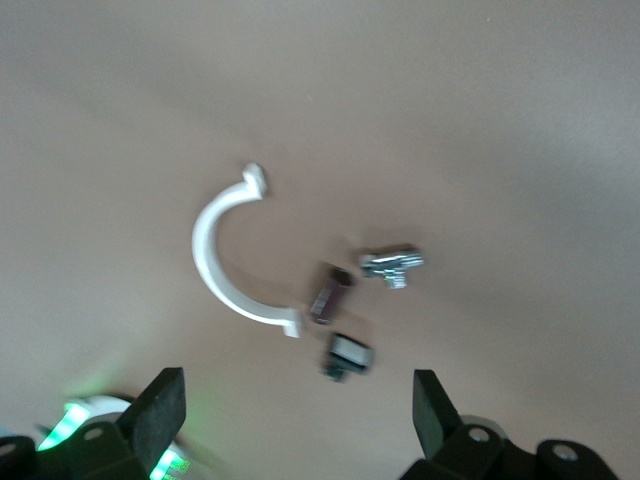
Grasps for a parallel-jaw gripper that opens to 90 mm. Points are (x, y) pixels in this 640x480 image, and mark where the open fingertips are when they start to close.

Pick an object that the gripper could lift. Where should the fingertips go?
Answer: [[311, 284], [349, 302]]

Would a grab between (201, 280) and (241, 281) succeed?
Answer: Yes

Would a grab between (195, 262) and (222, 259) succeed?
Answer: Yes

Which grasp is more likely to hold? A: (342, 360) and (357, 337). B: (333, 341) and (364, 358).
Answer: A

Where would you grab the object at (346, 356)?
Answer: [[317, 335], [379, 364]]

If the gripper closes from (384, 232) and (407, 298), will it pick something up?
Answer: Yes

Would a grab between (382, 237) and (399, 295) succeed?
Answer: Yes

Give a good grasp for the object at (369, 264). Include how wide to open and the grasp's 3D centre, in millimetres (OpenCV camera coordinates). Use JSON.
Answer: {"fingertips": [[387, 243], [397, 290]], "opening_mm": 58, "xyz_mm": [73, 24, 409]}

